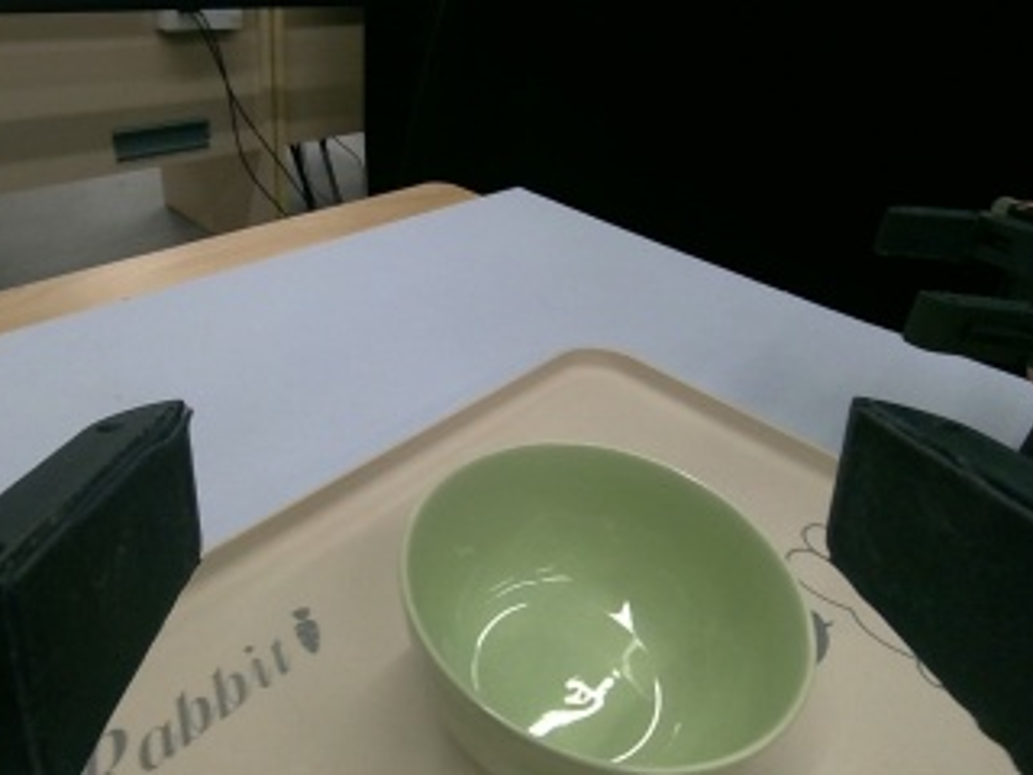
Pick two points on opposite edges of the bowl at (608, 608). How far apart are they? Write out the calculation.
Real span ≈ 11.7 cm
Edge pixels: (428, 503), (789, 709)
Span in the image = √((789 − 428)² + (709 − 503)²) = 416 px
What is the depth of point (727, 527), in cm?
23.3
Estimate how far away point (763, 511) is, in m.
0.328
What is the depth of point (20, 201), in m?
1.895
